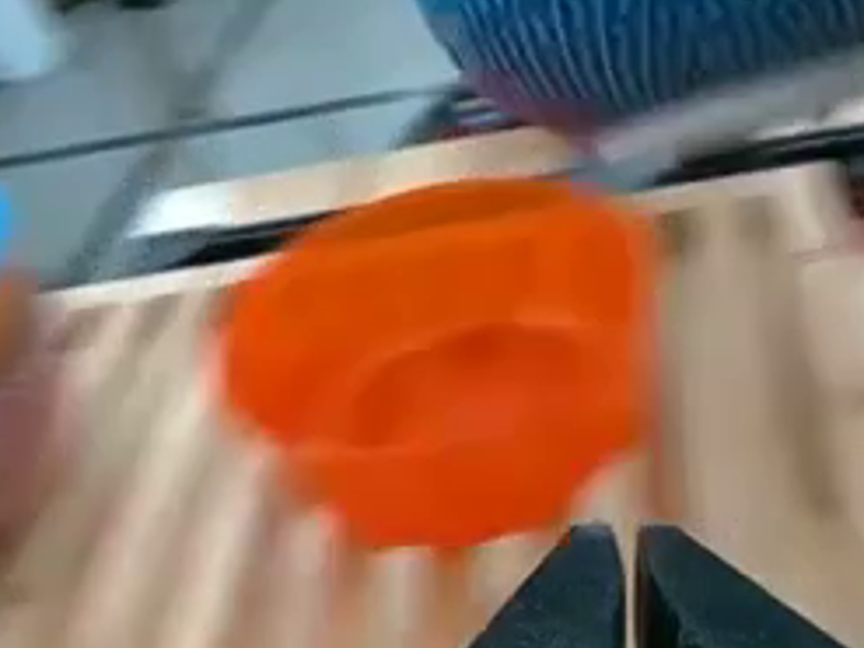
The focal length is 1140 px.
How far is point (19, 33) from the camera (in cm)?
355.4
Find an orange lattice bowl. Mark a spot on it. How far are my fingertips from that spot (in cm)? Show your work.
Where the fingertips would meet: pixel (629, 574), depth ≈ 11.0 cm
Orange lattice bowl: pixel (438, 331), depth ≈ 34.8 cm
Ahead = object depth − fingertip depth = 34.8 − 11.0 = 23.8 cm
Right of the fingertips ≈ -3.6 cm
Down from the fingertips ≈ -3.3 cm
Distance = √(ahead² + right² + down²) = √(23.8² + (-3.6)² + (-3.3)²) = 24.3 cm
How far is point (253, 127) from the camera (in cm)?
298.1
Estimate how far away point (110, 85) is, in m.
3.426
